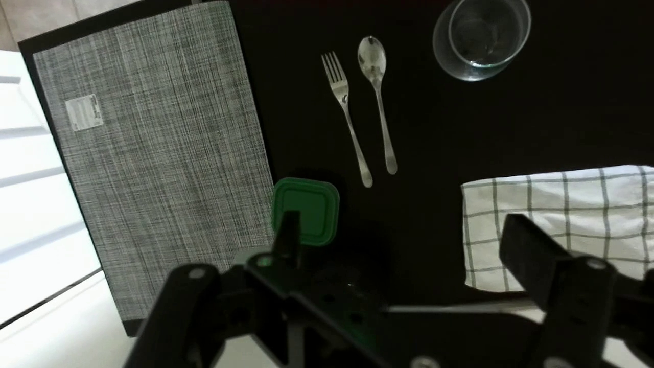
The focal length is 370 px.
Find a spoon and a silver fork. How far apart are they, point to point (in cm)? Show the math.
Spoon: pixel (371, 49), depth ≈ 45.3 cm
Silver fork: pixel (337, 78), depth ≈ 48.0 cm
Gap across the image ≈ 4.9 cm
Depth gap = 48.0 - 45.3 = 2.7 cm
Distance = sqrt(gap across the image^2 + depth gap^2) = sqrt(4.9^2 + 2.7^2) = 5.6 cm
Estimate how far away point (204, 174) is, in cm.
54.1
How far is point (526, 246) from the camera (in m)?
0.140
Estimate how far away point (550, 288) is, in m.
0.125
